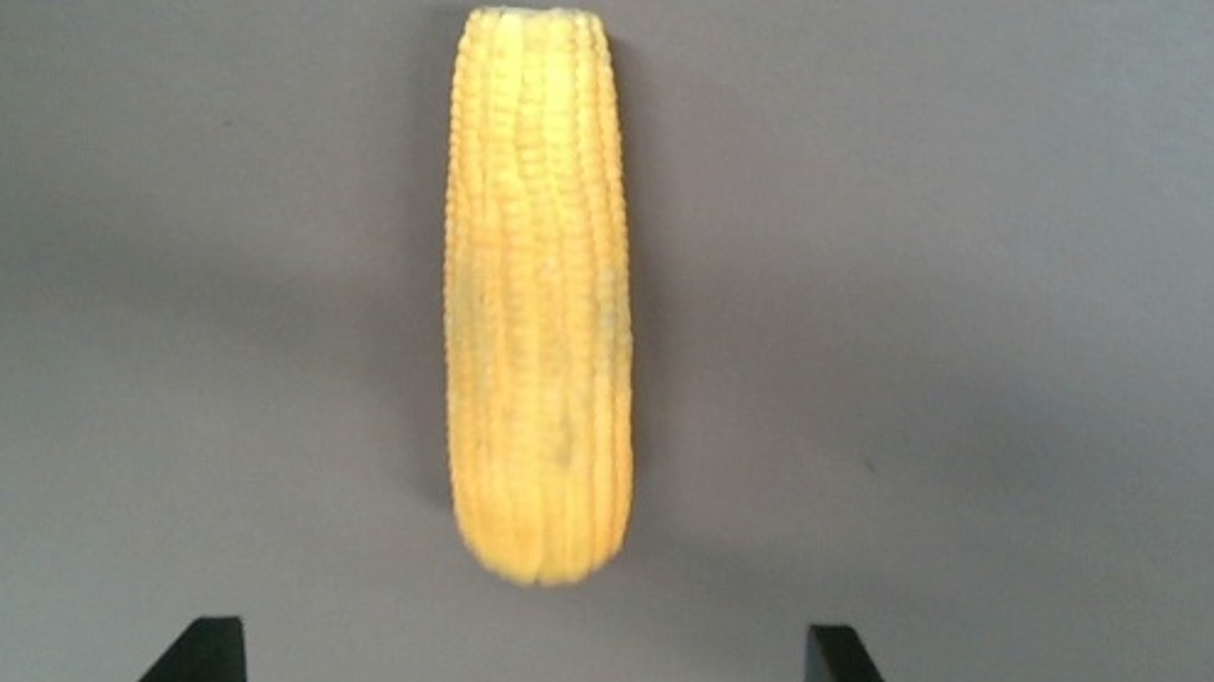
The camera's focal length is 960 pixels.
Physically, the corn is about 14.9 centimetres in length.
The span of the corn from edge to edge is 4.7 centimetres.
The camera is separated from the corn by 23.8 centimetres.
